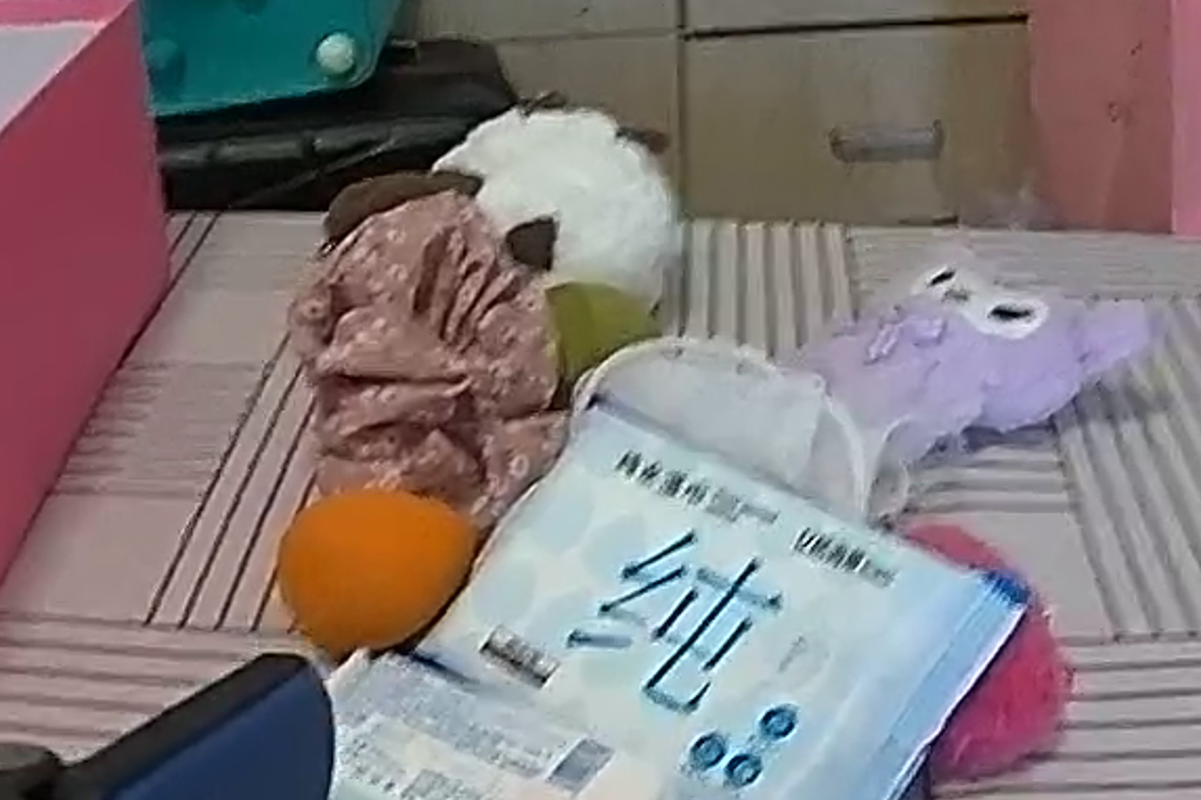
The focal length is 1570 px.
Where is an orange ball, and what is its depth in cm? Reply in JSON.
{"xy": [369, 564], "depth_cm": 36.8}
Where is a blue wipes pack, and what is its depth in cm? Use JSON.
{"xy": [715, 635], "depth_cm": 34.2}
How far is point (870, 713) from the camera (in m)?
0.32
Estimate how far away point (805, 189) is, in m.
1.39
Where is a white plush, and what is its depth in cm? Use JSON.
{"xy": [564, 191], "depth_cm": 49.4}
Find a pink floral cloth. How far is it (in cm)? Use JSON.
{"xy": [422, 342], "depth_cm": 41.4}
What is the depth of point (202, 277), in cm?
55.7
